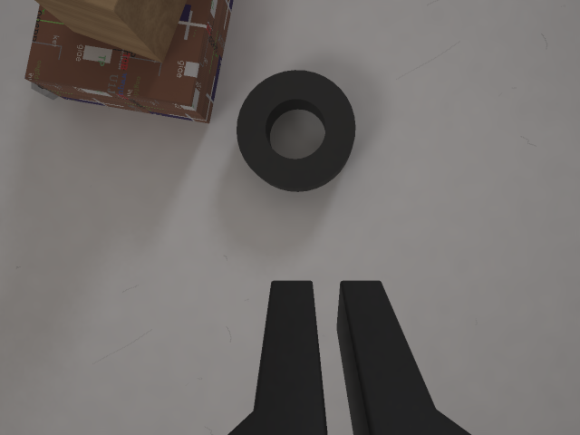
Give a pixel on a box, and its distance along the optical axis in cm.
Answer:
[134, 73], 21.6 cm

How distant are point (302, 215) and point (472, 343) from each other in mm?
117

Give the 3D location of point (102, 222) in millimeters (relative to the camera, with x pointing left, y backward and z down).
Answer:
(111, -252, 3)

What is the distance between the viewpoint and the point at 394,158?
0.240 m

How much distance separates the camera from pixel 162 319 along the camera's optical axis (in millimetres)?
247

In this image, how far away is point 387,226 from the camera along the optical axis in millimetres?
239

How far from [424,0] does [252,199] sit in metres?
0.149

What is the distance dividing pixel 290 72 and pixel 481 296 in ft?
0.523

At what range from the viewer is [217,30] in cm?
23.1

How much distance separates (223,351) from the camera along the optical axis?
0.243 m

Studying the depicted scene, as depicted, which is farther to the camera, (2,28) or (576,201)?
(2,28)

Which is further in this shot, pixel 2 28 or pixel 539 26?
pixel 2 28

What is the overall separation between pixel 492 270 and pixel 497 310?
22mm

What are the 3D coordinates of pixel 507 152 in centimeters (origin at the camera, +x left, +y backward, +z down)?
(-12.0, -23.5, -3.6)

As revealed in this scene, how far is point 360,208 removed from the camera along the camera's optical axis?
0.240 meters

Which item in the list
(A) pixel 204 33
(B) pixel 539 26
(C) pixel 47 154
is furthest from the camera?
(C) pixel 47 154

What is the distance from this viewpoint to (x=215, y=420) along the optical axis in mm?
242

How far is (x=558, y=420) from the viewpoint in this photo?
0.227m
